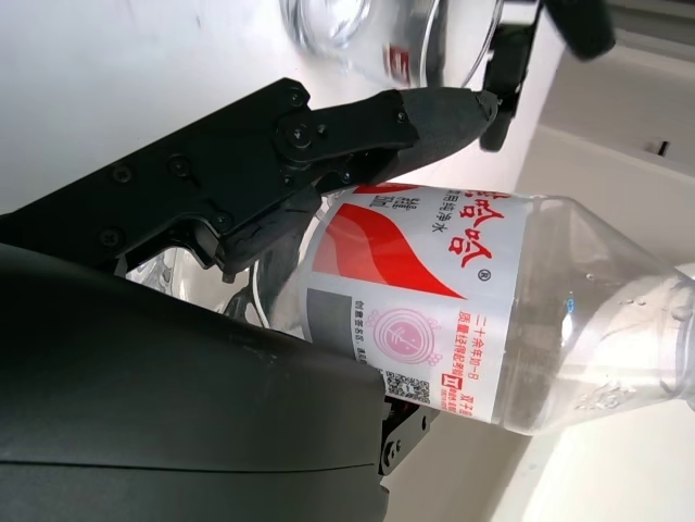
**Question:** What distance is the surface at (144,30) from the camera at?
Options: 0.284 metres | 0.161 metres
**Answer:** 0.161 metres

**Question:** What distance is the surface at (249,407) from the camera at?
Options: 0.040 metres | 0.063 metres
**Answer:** 0.063 metres

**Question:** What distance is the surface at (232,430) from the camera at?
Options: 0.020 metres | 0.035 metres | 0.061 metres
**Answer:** 0.061 metres

